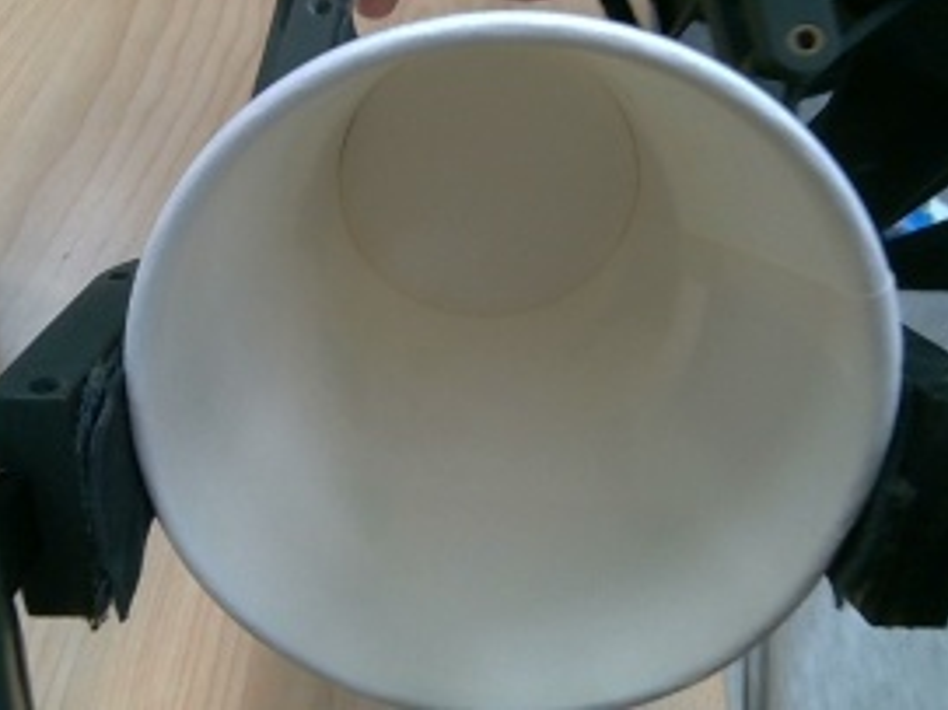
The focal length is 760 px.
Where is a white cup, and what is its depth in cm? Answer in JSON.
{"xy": [480, 512], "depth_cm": 9.4}
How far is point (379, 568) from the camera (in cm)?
8.7
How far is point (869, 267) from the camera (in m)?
0.066
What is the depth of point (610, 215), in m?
0.117
